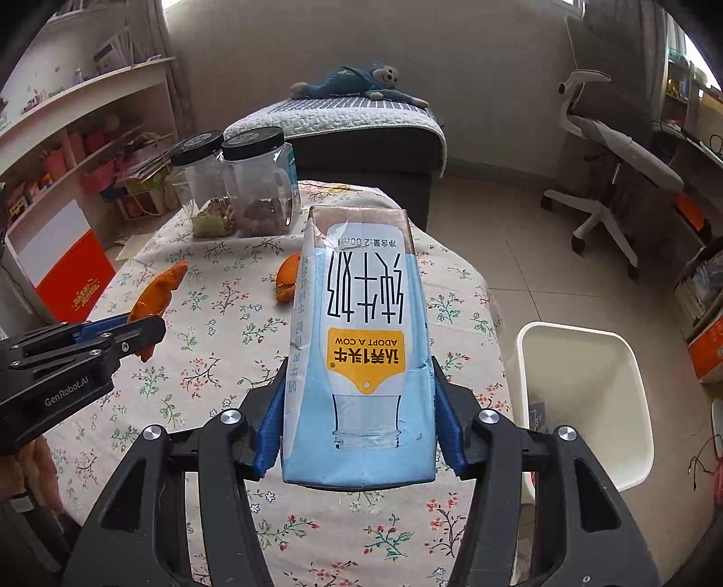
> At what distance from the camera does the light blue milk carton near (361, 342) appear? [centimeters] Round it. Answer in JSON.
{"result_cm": 9}
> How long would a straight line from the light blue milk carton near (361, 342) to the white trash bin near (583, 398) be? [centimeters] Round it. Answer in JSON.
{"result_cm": 46}
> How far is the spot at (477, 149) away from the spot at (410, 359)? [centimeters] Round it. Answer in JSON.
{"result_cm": 134}
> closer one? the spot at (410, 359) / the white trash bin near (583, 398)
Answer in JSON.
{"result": "spot at (410, 359)"}
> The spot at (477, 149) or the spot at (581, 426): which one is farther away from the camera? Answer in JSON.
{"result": "spot at (477, 149)"}
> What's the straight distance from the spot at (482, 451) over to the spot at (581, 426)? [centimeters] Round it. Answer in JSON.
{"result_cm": 45}
